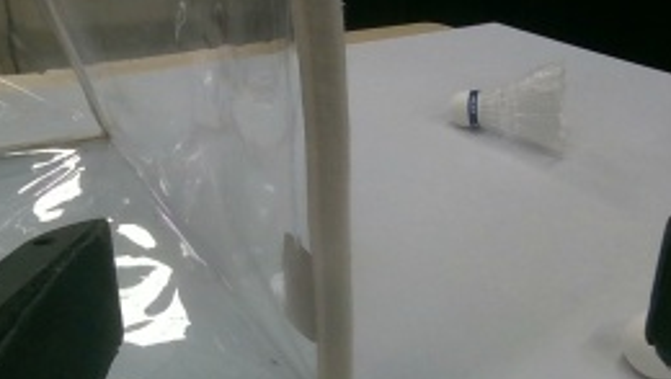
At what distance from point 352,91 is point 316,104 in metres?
0.34

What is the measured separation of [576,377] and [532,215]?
0.12 m

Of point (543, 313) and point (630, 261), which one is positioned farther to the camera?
point (630, 261)

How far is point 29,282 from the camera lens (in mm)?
67

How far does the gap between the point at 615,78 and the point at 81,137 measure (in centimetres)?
48.6

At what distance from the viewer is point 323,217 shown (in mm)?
142

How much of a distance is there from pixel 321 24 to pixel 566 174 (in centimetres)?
28.2

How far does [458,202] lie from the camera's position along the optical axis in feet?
1.02

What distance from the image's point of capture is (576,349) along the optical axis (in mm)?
216

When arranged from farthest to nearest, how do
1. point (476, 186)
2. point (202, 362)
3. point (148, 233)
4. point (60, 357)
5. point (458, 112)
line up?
1. point (458, 112)
2. point (476, 186)
3. point (148, 233)
4. point (202, 362)
5. point (60, 357)

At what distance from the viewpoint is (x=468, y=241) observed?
278mm

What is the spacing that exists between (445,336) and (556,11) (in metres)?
1.00

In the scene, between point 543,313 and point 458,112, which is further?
point 458,112

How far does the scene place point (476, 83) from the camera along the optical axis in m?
0.50

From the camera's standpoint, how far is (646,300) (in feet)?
0.81

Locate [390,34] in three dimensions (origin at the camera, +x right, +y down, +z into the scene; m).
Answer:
(0.068, -0.190, 0.695)

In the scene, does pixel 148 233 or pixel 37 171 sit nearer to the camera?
pixel 148 233

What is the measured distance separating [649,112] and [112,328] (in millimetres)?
502

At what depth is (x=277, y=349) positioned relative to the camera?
19.9 centimetres

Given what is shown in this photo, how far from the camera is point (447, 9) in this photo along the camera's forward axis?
1279 millimetres

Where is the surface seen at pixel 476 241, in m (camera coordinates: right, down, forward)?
(0.070, 0.026, 0.279)

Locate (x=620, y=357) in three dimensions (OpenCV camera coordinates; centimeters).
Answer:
(11.0, 6.5, 21.5)

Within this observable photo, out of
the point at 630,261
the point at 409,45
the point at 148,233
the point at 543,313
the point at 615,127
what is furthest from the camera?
the point at 409,45
